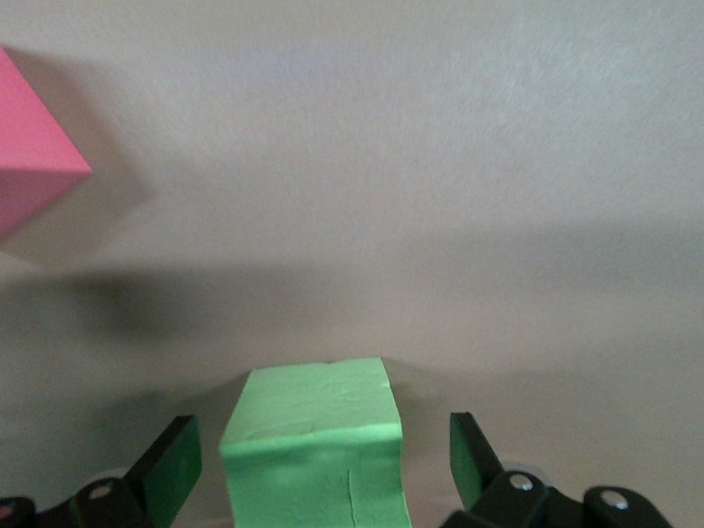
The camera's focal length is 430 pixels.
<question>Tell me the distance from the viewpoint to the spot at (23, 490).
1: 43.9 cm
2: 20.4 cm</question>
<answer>2</answer>
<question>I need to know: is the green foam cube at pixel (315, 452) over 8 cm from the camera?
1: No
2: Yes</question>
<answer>2</answer>
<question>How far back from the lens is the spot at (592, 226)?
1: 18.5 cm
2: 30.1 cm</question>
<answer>1</answer>
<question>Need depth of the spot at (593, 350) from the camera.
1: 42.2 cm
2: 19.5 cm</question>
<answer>2</answer>
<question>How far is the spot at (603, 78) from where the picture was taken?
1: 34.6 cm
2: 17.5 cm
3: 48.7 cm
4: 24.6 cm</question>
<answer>2</answer>
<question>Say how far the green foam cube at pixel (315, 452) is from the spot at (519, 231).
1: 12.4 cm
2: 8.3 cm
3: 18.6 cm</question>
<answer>1</answer>
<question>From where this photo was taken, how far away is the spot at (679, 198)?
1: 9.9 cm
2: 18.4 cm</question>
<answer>2</answer>
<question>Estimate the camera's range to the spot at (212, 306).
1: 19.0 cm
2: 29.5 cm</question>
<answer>1</answer>
